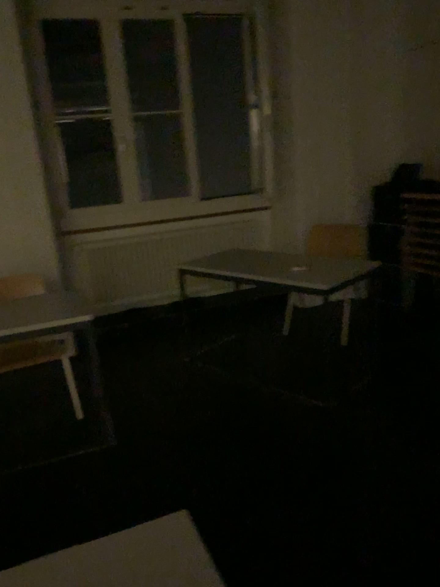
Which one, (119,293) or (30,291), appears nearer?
(30,291)

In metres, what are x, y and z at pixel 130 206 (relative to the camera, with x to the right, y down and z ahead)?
(-0.78, -0.71, 4.33)

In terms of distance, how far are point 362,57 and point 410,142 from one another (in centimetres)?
85

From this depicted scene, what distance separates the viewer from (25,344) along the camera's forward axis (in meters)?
2.59

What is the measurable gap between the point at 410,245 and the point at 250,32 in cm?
212

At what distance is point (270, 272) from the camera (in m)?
2.98

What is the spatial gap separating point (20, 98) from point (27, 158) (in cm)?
40

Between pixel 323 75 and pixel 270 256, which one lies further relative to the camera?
pixel 323 75

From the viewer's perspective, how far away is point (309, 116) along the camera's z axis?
4.23m

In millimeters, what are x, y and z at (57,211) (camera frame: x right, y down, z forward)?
(-1331, -626, 4039)

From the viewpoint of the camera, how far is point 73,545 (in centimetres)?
110

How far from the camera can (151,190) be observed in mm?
4379

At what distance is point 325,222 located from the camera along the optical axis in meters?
4.51

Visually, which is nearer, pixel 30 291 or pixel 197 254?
pixel 30 291

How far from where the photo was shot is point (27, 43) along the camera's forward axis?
3.69 m

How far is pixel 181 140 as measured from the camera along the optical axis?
4.36 m

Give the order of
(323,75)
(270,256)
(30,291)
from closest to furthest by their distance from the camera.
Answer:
(30,291)
(270,256)
(323,75)

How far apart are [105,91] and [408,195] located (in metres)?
2.54

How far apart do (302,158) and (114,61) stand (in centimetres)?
176

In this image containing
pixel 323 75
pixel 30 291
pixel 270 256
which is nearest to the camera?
pixel 30 291

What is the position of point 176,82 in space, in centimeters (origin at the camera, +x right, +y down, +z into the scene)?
(-37, -175, 421)

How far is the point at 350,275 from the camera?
2908 mm

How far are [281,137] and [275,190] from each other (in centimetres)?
47
